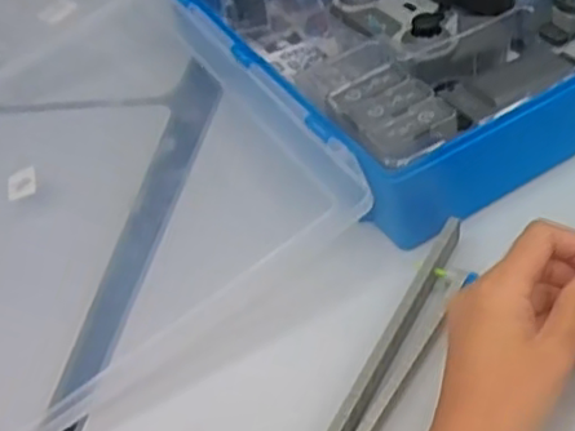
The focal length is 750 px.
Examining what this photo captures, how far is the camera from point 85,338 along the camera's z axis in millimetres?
476

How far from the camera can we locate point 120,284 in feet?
1.664

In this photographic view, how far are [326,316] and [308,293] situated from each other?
0.060 ft

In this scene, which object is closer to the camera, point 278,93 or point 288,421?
point 288,421

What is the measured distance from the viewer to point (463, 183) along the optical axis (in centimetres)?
46.9

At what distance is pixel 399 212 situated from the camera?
17.69 inches

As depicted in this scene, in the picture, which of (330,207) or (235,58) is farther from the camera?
(235,58)

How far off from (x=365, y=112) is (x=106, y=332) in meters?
0.204

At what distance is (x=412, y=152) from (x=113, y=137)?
0.253 metres

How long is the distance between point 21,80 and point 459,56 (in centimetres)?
35.6

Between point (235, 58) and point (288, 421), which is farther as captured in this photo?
point (235, 58)

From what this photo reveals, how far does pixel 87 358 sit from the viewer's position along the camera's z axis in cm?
46.4

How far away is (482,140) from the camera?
449mm

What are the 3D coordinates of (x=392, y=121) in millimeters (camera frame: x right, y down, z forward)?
(66, -57, 460)

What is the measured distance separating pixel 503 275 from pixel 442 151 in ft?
0.422

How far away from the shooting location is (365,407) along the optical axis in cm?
38.4

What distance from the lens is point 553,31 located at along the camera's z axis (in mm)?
527

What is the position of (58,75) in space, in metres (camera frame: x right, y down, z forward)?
(-0.176, -0.111, 0.682)

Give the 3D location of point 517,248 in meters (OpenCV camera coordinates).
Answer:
(0.108, 0.015, 0.340)

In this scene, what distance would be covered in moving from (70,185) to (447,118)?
0.270m

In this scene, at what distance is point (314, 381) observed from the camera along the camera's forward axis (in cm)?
44.2
